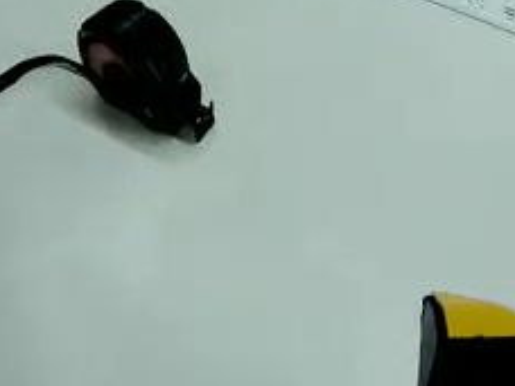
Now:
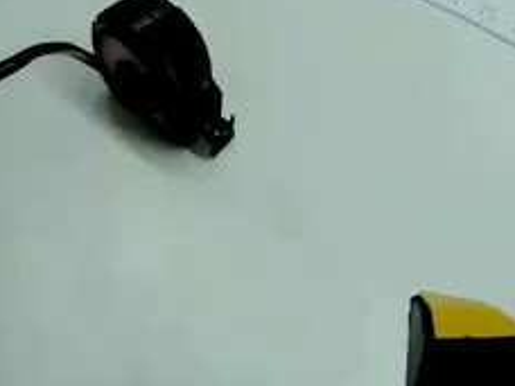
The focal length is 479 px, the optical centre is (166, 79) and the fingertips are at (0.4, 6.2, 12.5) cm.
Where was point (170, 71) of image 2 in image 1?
[152, 69]
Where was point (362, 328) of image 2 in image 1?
[358, 309]
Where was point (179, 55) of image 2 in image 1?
[159, 54]
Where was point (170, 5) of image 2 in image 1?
[146, 9]
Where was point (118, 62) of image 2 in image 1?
[105, 65]
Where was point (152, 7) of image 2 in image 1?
[130, 12]
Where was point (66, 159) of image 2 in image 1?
[61, 160]
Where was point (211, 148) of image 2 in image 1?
[195, 134]
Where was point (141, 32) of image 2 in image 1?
[123, 34]
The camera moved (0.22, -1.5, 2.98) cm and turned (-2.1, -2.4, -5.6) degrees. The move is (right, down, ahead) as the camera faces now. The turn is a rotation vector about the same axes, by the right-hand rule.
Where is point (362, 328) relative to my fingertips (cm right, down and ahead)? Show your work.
In image 1: (358, 309)
Lens distortion: too large to triangulate
Depth by eye ≈ 22.4 cm
Right of the camera ≈ 10.9 cm
Down from the camera ≈ 13.9 cm
Offset = (right, down, depth) − fingertips = (10.9, 13.9, 22.4) − (0.4, 6.2, 12.5) = (10.5, 7.7, 9.9) cm
Between the fingers? no
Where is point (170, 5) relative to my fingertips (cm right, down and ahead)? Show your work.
In image 1: (146, 9)
Lens distortion: small
Corrected for the turn = (146, 9) rotated by (2.1, 2.4, 5.6) degrees = (174, -10)
Disparity in y = -10 − 5 = -15 px
Pixels from centre = -10 − 79 = -89 px
Depth = (focal length × move down − pixels from centre × move ahead) / disparity = (479 × (-1.5) − (-89) × 2.98) / (-15) = (-718.5 − (-265.22)) / (-15) = -453.28 / (-15) = 30.2 cm
Right of the camera = (x − centre x) × depth / focal length = (170 − 166) × 30.2 / 479 = 0.3 cm
Down from the camera = (y − centre y) × depth / focal length = (5 − 79) × 30.2 / 479 = -4.7 cm
Offset = (right, down, depth) − fingertips = (0.3, -4.7, 30.2) − (0.4, 6.2, 12.5) = (-0.1, -10.9, 17.7) cm
Between the fingers? no
